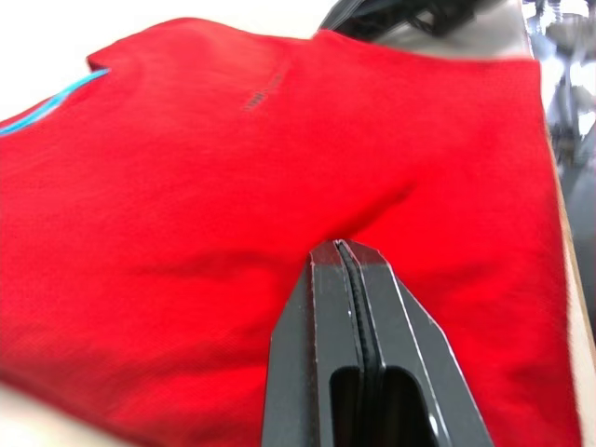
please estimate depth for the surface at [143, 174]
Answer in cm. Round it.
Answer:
about 12 cm
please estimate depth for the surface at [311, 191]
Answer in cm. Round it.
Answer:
about 11 cm
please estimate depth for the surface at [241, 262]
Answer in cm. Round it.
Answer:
about 10 cm
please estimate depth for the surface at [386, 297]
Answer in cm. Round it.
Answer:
about 7 cm
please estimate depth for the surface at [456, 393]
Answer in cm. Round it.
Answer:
about 5 cm
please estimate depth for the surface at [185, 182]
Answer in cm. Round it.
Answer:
about 11 cm
